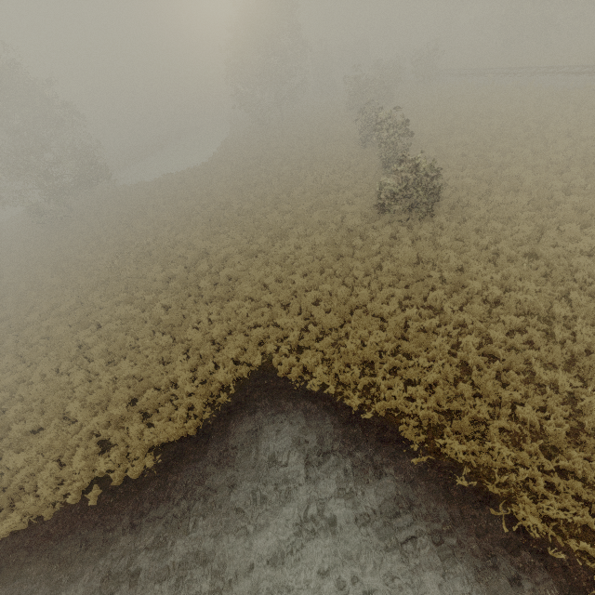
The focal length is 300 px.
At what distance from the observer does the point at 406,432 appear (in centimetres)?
762

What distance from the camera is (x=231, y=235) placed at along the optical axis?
1969 cm

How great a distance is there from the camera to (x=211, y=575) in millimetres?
6961

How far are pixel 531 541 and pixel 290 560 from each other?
501cm

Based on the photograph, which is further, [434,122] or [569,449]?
[434,122]

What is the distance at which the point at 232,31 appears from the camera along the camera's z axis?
113ft

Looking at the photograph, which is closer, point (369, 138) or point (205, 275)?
point (205, 275)

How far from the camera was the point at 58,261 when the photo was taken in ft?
82.4

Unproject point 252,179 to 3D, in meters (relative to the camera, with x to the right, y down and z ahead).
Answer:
(-4.06, -10.58, 26.77)

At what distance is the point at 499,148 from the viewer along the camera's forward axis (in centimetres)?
1825

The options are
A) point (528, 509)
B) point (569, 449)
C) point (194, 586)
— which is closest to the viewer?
point (528, 509)

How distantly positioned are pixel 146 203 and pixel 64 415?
24.9 metres

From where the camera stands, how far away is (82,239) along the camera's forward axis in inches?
1080

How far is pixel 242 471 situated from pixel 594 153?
2122cm

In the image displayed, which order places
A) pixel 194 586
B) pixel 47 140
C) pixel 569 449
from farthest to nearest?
1. pixel 47 140
2. pixel 194 586
3. pixel 569 449

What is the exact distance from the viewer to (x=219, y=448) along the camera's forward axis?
9141 millimetres

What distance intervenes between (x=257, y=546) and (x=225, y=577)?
91 cm

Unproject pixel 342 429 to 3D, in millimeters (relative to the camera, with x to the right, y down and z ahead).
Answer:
(1294, 3803, 8539)

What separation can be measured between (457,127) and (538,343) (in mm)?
20527

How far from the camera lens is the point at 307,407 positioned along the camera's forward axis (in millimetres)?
9359

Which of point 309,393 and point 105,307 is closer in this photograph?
point 309,393
